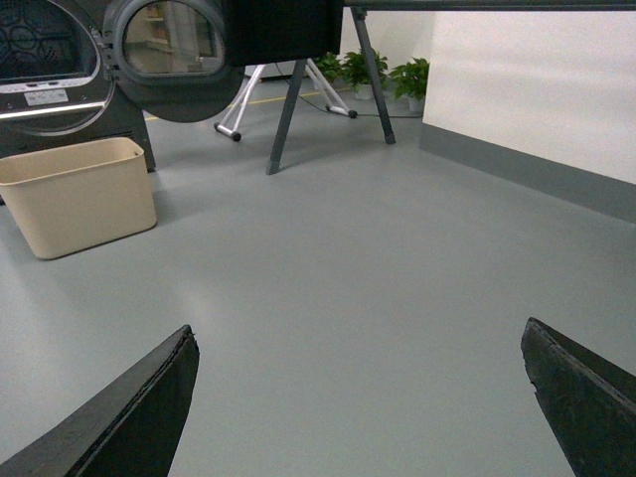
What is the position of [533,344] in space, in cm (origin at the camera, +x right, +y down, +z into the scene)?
(5.2, 2.4, 9.4)

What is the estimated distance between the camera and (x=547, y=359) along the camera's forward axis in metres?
0.088

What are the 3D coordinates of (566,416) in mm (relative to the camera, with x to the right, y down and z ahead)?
(53, 37, 83)

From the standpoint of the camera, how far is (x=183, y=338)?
0.307 ft

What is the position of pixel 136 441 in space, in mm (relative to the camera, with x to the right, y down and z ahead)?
(-34, 37, 73)

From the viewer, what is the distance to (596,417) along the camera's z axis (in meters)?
0.076

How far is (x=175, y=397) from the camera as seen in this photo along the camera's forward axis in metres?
0.087

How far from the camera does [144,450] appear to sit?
0.076 meters

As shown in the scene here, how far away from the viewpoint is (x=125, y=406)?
0.071 metres

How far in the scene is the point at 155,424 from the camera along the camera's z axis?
0.259 ft

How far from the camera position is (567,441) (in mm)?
83

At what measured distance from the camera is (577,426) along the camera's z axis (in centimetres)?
8.1
